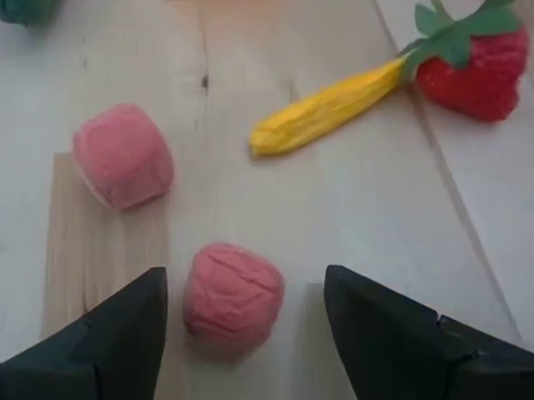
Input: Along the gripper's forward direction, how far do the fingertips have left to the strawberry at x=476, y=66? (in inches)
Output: 1.3 inches.
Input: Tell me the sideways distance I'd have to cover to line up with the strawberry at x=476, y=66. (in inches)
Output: Right 2.8 inches.
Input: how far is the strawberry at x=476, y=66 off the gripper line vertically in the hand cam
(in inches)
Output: Up 2.2 inches.
